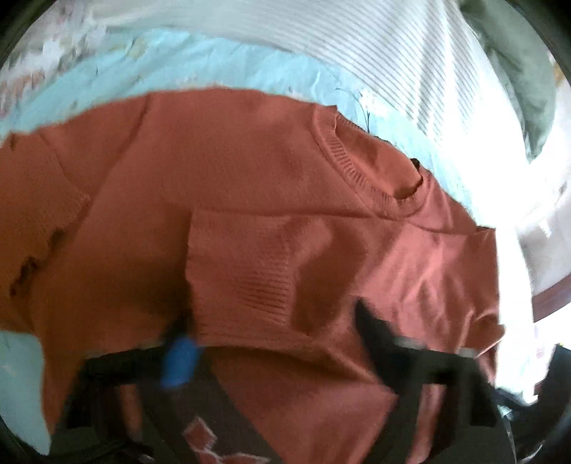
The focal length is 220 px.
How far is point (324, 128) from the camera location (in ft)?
0.626

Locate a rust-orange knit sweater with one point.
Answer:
(250,171)

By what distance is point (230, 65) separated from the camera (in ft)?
0.737

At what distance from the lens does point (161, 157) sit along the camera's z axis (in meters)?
0.129

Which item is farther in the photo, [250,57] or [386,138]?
[386,138]

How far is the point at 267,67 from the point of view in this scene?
0.801 feet

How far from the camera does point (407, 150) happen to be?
30.9cm

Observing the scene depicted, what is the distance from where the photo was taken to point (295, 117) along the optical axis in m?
0.189

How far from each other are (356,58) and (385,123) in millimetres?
124

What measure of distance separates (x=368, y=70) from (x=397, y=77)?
5.2 cm

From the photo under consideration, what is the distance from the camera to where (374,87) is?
0.908 ft

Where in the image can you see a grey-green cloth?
[521,71]

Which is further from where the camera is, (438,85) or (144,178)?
(438,85)

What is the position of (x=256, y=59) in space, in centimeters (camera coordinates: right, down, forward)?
(-3.7, -26.7, 24.4)

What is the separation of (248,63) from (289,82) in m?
0.068

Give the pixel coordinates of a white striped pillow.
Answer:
[410,54]

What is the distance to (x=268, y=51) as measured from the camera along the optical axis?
246 millimetres

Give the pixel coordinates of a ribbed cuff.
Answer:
[250,278]

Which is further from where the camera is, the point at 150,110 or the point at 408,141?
the point at 408,141

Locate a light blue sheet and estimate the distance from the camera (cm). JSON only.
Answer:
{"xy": [214, 61], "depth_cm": 21.9}

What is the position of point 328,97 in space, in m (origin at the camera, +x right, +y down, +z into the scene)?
(0.067, -0.204, 0.262)

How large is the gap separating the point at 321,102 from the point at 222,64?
14.7cm
